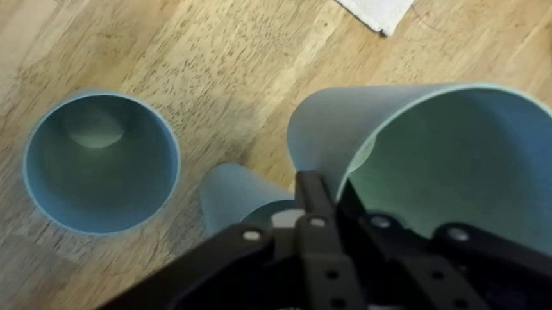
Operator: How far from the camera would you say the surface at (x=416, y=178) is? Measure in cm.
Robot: Depth: 23.6 centimetres.
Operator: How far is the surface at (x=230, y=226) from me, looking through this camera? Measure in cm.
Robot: The camera is 12.5 centimetres from the surface at (x=230, y=226).
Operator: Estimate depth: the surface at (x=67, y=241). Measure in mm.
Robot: 401 millimetres, roughly.
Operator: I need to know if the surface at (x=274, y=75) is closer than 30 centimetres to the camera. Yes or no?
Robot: no
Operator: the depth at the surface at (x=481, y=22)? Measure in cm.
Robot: The camera is 50.2 centimetres from the surface at (x=481, y=22).
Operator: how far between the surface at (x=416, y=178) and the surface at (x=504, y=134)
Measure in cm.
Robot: About 5.5 centimetres apart.
